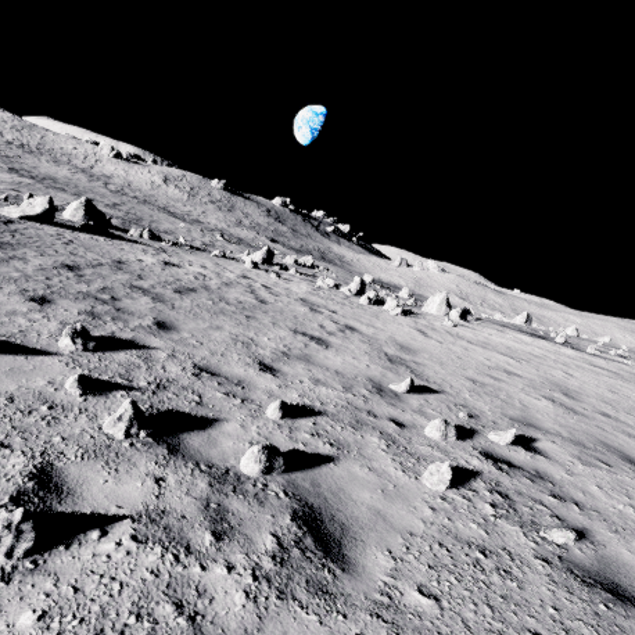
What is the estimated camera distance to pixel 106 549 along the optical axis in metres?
2.76

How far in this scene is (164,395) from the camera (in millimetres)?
5234

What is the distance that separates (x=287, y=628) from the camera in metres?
2.40

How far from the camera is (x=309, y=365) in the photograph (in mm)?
7845

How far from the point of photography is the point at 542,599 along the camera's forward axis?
300 cm

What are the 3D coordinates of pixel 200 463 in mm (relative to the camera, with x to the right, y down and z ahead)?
(-1010, 1307, 3944)

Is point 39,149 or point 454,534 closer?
point 454,534

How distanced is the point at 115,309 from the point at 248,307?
13.1 feet

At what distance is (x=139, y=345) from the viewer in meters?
6.86

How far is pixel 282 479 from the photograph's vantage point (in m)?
3.95

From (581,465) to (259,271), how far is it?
21.0 metres

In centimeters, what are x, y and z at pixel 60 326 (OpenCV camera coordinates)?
(-370, 18, 693)

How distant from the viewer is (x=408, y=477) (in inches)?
176

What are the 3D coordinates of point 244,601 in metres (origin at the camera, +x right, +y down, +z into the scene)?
(-0.42, 1.68, 2.55)

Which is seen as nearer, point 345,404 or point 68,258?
point 345,404

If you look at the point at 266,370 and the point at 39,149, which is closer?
the point at 266,370

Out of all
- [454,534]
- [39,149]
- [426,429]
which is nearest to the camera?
[454,534]

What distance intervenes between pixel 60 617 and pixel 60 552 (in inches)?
19.3

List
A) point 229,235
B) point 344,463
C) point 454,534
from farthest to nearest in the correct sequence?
point 229,235 → point 344,463 → point 454,534

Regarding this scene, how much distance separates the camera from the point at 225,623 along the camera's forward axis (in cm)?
238

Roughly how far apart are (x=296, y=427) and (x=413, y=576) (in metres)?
2.38

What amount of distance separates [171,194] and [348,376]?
83.2 meters

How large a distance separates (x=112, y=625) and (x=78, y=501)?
112 centimetres
